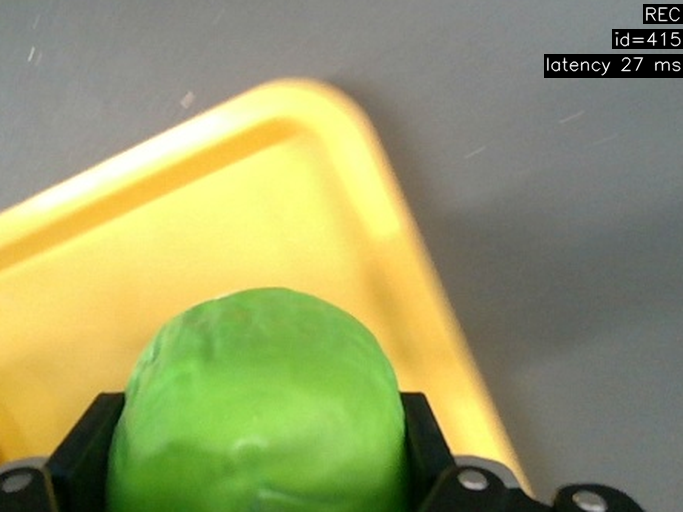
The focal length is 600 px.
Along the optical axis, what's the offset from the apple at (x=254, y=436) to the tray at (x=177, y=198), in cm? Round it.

17 cm

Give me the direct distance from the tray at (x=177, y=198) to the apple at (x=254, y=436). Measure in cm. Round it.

19 cm

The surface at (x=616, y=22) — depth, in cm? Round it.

25 cm

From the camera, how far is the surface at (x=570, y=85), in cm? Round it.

26 cm

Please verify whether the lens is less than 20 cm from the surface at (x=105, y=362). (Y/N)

N

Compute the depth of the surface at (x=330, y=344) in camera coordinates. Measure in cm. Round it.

13 cm

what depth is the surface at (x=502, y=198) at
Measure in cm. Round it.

28 cm

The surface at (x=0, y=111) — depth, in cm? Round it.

28 cm

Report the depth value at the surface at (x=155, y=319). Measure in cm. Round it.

30 cm

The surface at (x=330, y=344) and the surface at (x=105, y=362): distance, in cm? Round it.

21 cm

